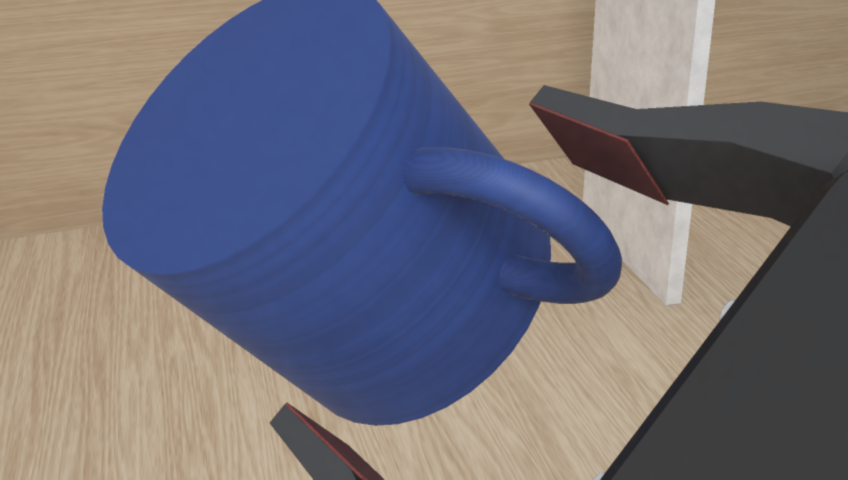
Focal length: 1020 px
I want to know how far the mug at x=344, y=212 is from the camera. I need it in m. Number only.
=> 0.21
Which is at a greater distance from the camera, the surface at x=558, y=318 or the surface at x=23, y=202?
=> surface at x=23, y=202
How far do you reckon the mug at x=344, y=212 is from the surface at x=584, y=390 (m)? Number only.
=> 1.93
